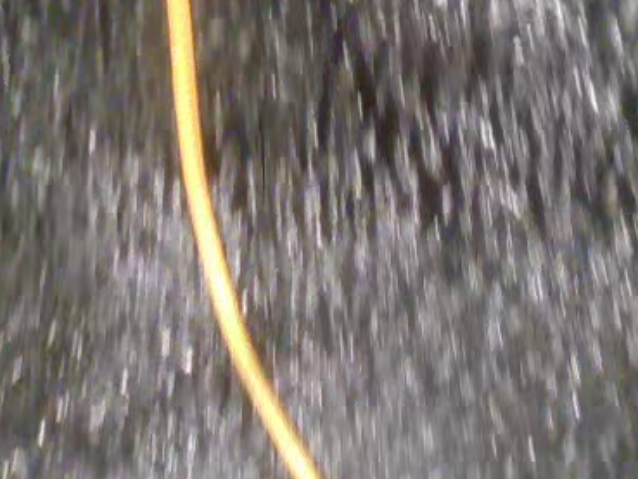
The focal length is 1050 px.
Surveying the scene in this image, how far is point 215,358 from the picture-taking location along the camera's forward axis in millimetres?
294

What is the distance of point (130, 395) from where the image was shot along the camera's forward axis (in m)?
0.29

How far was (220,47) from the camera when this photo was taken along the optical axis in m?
0.28

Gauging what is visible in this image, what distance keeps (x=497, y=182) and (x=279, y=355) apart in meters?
0.08

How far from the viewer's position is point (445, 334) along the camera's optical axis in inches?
11.85

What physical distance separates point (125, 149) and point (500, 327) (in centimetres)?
11.7

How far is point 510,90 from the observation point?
28.8 centimetres

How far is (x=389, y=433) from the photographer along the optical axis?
30.5 centimetres

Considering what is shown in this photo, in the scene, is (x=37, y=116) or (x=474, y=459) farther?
(x=474, y=459)

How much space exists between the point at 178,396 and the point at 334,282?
0.179ft

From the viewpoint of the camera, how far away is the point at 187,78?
275 mm

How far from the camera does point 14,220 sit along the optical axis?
27.8 centimetres

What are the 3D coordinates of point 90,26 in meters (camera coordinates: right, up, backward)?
(-0.058, 0.054, -0.269)

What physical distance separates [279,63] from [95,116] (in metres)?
0.05

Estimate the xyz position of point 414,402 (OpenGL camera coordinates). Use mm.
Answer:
(27, -47, -304)

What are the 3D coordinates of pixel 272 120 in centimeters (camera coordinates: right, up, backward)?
(-1.2, 3.2, -28.1)

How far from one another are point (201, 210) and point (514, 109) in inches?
3.50

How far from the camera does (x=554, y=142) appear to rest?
29.3cm

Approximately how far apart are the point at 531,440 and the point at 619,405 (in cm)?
2.8
